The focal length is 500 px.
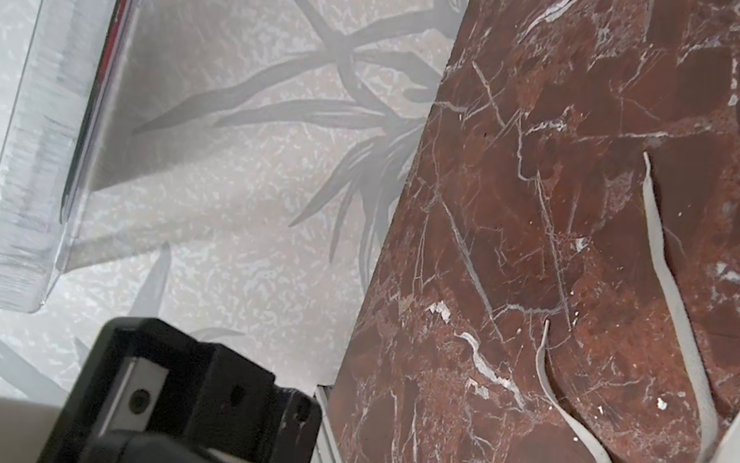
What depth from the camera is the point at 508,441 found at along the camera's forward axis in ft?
1.106

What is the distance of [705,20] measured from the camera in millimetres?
285

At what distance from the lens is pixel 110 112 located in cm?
66.2

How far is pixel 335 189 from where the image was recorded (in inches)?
28.96

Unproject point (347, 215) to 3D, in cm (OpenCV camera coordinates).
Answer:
(-2.4, -1.7, 74.8)

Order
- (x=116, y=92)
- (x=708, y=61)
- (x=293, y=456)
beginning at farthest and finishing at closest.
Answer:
(x=116, y=92)
(x=708, y=61)
(x=293, y=456)

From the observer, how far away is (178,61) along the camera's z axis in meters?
0.666

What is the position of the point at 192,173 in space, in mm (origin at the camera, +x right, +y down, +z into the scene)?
(-209, -61, 695)

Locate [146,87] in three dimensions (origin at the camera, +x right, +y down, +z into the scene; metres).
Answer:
(-0.243, -0.147, 0.664)

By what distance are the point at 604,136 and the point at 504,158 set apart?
12.8 cm

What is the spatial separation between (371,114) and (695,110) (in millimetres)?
493

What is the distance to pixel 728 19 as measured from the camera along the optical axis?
270 millimetres

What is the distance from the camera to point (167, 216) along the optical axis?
27.53 inches

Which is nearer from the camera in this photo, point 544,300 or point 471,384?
point 544,300

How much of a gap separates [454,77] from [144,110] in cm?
36.2

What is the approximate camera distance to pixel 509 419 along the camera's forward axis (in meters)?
0.345

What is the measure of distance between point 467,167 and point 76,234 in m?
0.471

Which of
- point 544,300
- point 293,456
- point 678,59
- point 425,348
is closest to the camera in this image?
point 293,456

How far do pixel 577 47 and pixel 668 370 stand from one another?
27.0cm

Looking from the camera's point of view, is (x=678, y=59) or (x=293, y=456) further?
(x=678, y=59)

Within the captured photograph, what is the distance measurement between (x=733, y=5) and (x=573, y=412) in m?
0.244

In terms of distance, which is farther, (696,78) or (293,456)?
(696,78)

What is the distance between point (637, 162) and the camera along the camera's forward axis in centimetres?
30.3
